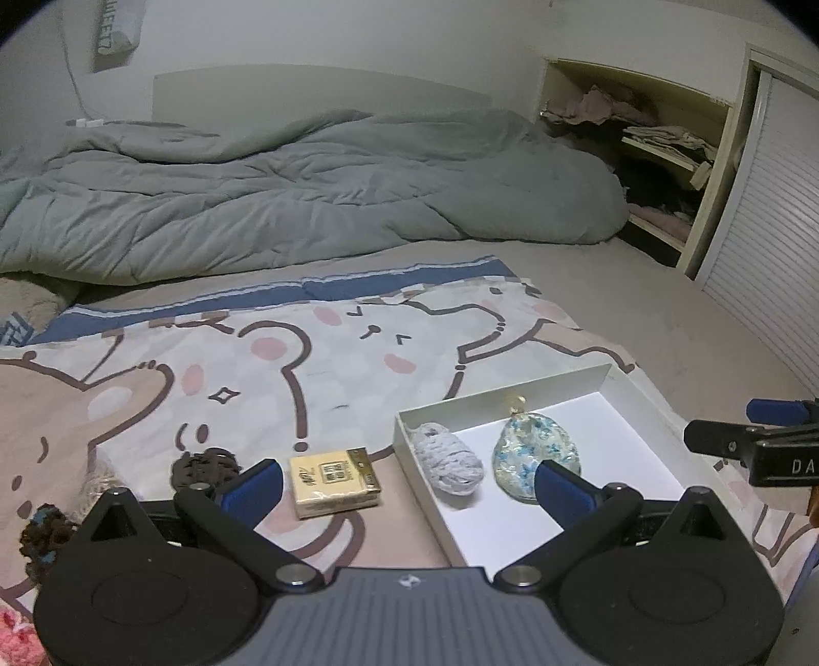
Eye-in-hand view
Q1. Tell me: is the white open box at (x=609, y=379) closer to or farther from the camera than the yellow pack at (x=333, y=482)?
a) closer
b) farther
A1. b

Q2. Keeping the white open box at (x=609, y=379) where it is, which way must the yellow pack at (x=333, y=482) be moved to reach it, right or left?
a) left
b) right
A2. b

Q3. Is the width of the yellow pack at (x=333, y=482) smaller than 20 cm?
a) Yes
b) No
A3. a

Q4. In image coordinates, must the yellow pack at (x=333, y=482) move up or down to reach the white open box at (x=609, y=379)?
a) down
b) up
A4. b

